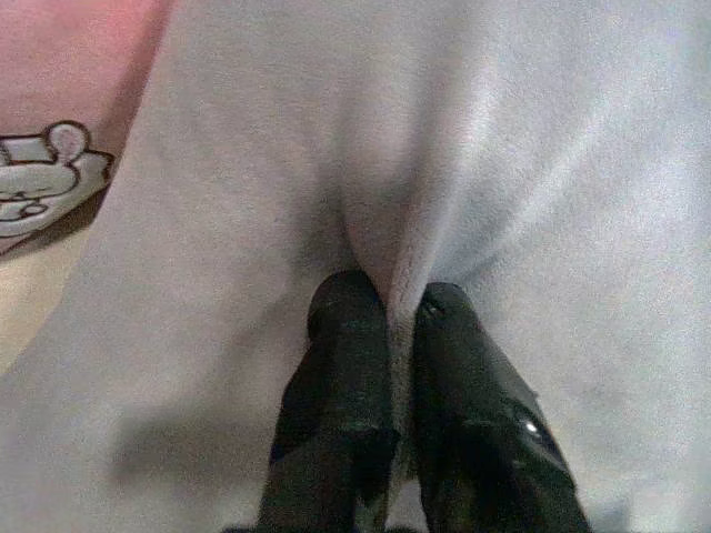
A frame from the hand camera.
Please determine how far apart the surface at column 484, row 295 and the surface at column 590, row 332 are. [inches] Use a full sentence.
The distance of the surface at column 484, row 295 from the surface at column 590, row 332 is about 1.1 inches.
Please determine how far apart the surface at column 502, row 178 and the surface at column 270, row 180 are. [inches] Use a full sentence.
The distance of the surface at column 502, row 178 from the surface at column 270, row 180 is about 1.9 inches.
Please determine how far apart the surface at column 572, row 335 and the surface at column 174, row 242 are. [inches] Use a full sentence.
The distance of the surface at column 572, row 335 from the surface at column 174, row 242 is about 3.6 inches.
Say whether the surface at column 502, row 178 sits closer to the lens than the surface at column 174, row 242 does. Yes or no?
Yes
camera to the surface at column 484, row 295 distance pls
[inches] Use a full sentence.
From the viewpoint of this photo, the surface at column 484, row 295 is 3.7 inches away.
